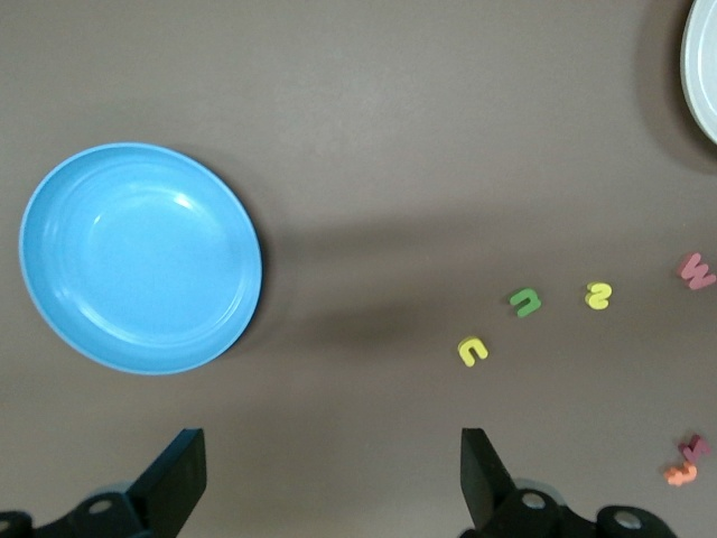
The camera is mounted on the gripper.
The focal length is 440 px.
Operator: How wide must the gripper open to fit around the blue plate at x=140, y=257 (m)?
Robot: about 0.197 m
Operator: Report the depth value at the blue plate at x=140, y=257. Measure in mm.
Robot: about 374 mm
